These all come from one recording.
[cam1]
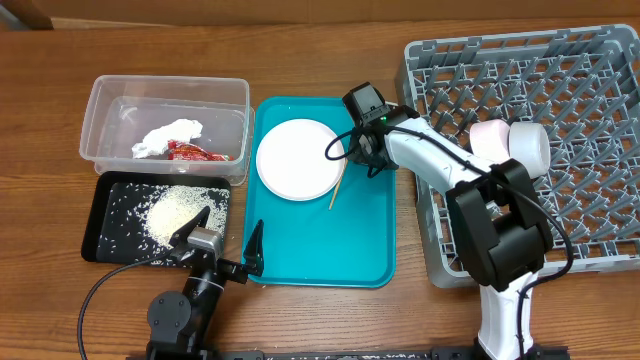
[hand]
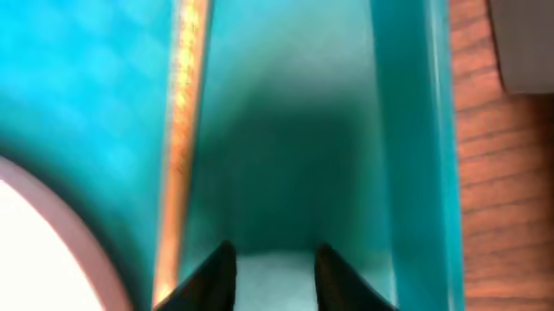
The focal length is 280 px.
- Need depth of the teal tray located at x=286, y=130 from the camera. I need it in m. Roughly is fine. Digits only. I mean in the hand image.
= 0.10
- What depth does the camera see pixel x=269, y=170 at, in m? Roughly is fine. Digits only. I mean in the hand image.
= 0.10
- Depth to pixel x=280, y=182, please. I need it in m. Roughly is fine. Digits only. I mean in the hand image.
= 0.10
